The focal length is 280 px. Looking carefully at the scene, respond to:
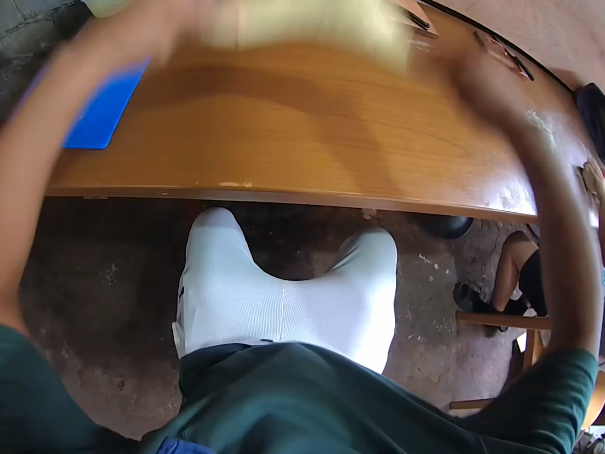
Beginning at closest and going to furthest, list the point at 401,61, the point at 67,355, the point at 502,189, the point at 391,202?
the point at 401,61, the point at 391,202, the point at 502,189, the point at 67,355

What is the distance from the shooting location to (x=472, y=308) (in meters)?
1.213

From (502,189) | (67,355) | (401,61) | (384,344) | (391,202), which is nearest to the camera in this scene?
(401,61)

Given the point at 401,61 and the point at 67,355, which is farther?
the point at 67,355

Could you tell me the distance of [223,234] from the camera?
2.152ft

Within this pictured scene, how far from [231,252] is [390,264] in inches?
14.84

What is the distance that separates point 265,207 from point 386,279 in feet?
2.147

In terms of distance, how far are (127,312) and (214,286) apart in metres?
0.741

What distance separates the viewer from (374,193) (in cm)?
43.2

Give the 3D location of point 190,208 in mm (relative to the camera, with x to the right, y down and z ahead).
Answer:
(-445, -77, 1072)

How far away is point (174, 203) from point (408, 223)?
41.39 inches

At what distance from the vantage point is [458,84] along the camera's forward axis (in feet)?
0.874

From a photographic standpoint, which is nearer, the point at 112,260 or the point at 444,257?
the point at 112,260

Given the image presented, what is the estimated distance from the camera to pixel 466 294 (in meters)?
1.222

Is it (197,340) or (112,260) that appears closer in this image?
(197,340)

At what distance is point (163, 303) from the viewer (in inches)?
39.17

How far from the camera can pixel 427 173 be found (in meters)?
0.450

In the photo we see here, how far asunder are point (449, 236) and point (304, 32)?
4.296 feet

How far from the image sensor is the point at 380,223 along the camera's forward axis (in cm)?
127.1

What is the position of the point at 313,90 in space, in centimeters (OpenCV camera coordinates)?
(2.3, -22.8, 43.8)

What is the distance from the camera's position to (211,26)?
8.90 inches

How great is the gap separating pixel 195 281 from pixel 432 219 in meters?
1.167

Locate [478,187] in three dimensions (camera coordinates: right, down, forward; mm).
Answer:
(347, -76, 473)
